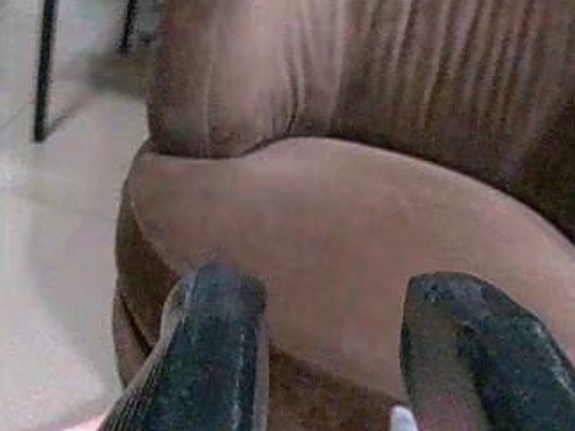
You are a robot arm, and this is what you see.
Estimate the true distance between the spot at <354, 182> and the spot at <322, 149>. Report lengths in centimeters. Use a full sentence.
Taking depth into account, the spot at <354, 182> and the spot at <322, 149> are 11 cm apart.

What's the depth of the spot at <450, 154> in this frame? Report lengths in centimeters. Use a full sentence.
The z-distance from the camera to the spot at <450, 154> is 108 cm.

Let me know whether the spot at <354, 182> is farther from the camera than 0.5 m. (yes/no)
yes

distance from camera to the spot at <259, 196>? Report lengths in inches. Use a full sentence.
The range from the camera to the spot at <259, 196> is 34 in.

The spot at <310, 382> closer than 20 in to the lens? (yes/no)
no

